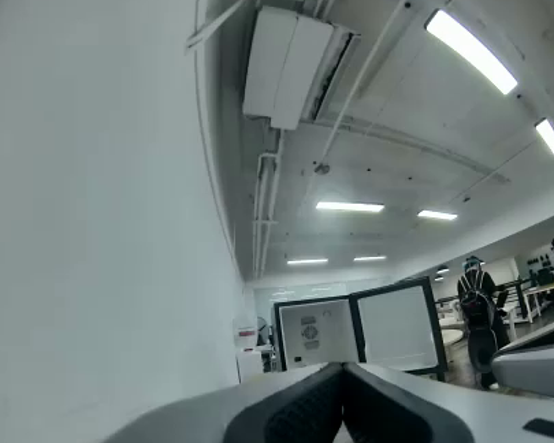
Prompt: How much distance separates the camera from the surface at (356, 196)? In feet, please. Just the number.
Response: 14

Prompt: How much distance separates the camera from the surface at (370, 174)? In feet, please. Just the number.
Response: 12

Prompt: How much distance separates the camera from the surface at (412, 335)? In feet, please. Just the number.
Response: 2

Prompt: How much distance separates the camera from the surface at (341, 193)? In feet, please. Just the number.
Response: 14

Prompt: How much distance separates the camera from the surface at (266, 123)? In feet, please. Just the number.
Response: 7

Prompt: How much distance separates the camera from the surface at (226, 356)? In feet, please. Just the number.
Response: 5

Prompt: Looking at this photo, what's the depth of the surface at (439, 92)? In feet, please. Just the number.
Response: 6

